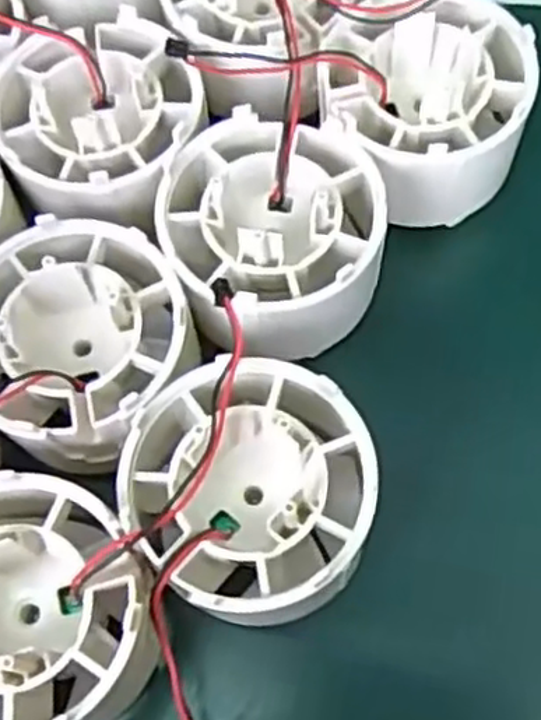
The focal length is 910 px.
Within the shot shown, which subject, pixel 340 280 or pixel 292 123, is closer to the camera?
pixel 340 280

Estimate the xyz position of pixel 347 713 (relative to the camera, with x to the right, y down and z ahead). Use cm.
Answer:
(1.7, 7.7, 19.6)

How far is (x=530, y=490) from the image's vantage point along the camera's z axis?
0.712 ft

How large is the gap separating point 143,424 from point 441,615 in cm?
8.2

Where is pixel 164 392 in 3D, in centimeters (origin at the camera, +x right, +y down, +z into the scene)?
(-2.2, 0.7, 19.1)

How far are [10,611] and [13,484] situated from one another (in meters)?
0.027

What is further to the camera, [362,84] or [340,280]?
[362,84]

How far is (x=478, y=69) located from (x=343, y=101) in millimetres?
33

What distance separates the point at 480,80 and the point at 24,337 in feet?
0.404

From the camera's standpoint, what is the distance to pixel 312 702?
0.195 metres

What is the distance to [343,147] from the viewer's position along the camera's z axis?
0.701 feet

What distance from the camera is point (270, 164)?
0.713 feet

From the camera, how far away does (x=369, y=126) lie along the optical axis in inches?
8.71

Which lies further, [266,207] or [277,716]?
[266,207]

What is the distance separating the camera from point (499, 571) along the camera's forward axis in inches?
8.28

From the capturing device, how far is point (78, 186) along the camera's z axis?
0.706 ft

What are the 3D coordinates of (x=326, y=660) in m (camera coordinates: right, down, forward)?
(0.012, 0.066, 0.198)

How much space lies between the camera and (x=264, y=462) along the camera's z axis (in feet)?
0.644

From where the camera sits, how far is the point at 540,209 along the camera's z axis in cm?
24.8

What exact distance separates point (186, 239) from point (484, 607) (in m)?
0.110
